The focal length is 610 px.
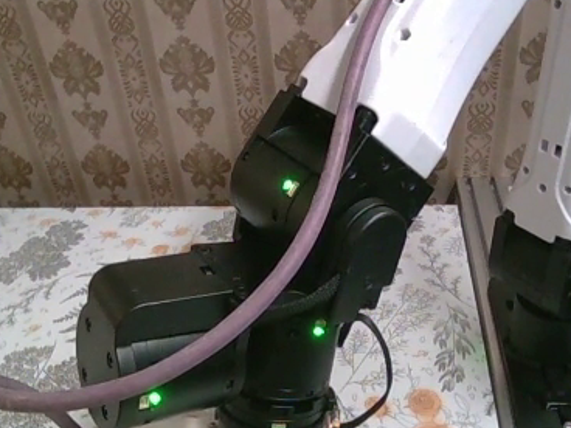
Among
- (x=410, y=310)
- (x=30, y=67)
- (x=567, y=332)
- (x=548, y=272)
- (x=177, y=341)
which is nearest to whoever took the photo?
(x=177, y=341)

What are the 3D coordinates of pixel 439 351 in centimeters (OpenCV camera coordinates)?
(13.9, 12.4, 53.0)

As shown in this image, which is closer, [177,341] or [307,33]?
[177,341]

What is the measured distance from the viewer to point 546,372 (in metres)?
0.475

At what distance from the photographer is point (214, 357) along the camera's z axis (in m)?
0.255

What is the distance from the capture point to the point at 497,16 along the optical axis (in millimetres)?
268

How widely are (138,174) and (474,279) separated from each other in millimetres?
475

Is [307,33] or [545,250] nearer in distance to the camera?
[545,250]

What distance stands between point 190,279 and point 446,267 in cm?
42.6

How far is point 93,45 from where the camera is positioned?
753 millimetres

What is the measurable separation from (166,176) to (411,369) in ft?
1.520

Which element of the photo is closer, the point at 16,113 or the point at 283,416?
the point at 283,416

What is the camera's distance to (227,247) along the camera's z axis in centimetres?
29.2

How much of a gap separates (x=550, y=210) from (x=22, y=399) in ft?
1.141

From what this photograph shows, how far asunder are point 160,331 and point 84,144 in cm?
64.2

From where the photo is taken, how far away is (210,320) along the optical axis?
0.845ft

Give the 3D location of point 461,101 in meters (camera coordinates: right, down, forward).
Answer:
(0.081, -0.051, 0.276)

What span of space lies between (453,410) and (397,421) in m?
0.047

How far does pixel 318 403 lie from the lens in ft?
0.995

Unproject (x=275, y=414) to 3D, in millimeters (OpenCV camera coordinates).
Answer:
(-5, 99, 293)

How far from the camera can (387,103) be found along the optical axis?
9.79 inches

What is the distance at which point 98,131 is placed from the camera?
818mm

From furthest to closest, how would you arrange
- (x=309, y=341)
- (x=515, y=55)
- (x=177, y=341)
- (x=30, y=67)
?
1. (x=30, y=67)
2. (x=515, y=55)
3. (x=309, y=341)
4. (x=177, y=341)
